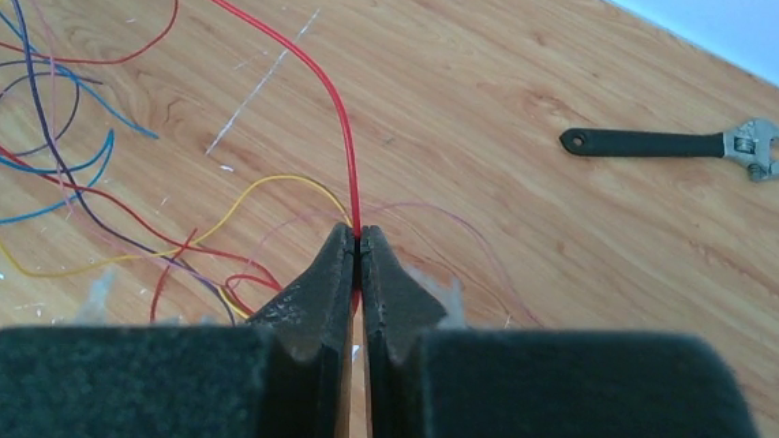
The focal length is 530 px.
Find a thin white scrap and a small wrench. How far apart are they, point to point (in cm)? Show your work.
Thin white scrap: at (303, 30), depth: about 44.5 cm
Small wrench: at (745, 143), depth: about 41.3 cm
Gap across the image: about 36.4 cm
Depth gap = 44.5 - 41.3 = 3.2 cm
Total distance = sqrt(gap across the image^2 + depth gap^2) = sqrt(36.4^2 + 3.2^2) = 36.5 cm
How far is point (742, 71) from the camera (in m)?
0.47
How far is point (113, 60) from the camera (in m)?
0.41
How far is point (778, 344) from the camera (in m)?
0.34
